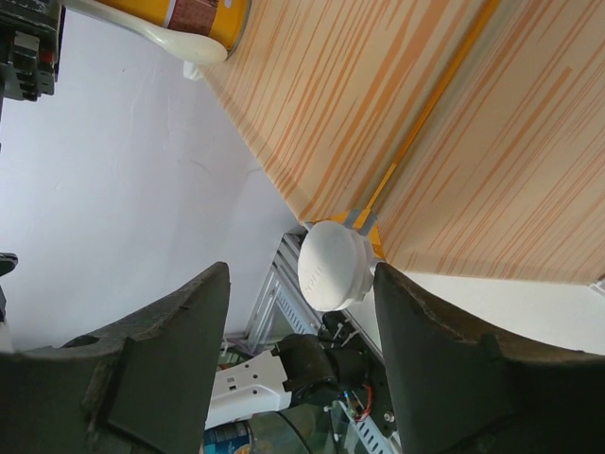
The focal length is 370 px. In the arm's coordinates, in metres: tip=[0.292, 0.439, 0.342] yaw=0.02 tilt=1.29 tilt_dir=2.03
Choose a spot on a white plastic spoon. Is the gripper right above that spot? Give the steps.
White plastic spoon: at (198, 49)
Spot straight below the gripper: (300, 268)
Error right in the picture ≈ -0.101 m
Error up in the picture ≈ 0.151 m
Picture right, in the arm's axes = (cos(yaw), sin(yaw)) = (cos(0.02), sin(0.02)) = (1.000, 0.020)
Picture up, in the arm's axes = (-sin(yaw), cos(yaw)) = (-0.020, 1.000)
Move = error right · picture right + error up · picture up = -0.101 · (1.000, 0.020) + 0.151 · (-0.020, 1.000) = (-0.104, 0.149) m
Goal = tip + move = (0.292, 0.439) + (-0.104, 0.149) = (0.188, 0.588) m
Length of the move = √((-0.104)² + 0.149²) = 0.182 m
Lined up (within 0.02 m)? 0.182 ≥ 0.02, so no
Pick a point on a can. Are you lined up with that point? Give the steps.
Can: at (219, 19)
Spot straight below the gripper: (300, 268)
Error right in the picture ≈ -0.087 m
Error up in the picture ≈ 0.168 m
Picture right, in the arm's axes = (cos(yaw), sin(yaw)) = (cos(0.02), sin(0.02)) = (1.000, 0.020)
Picture up, in the arm's axes = (-sin(yaw), cos(yaw)) = (-0.020, 1.000)
Move = error right · picture right + error up · picture up = -0.087 · (1.000, 0.020) + 0.168 · (-0.020, 1.000) = (-0.090, 0.166) m
Goal = tip + move = (0.292, 0.439) + (-0.090, 0.166) = (0.202, 0.605) m
Length of the move = √((-0.090)² + 0.166²) = 0.189 m
Lined up (within 0.02 m)? 0.189 ≥ 0.02, so no
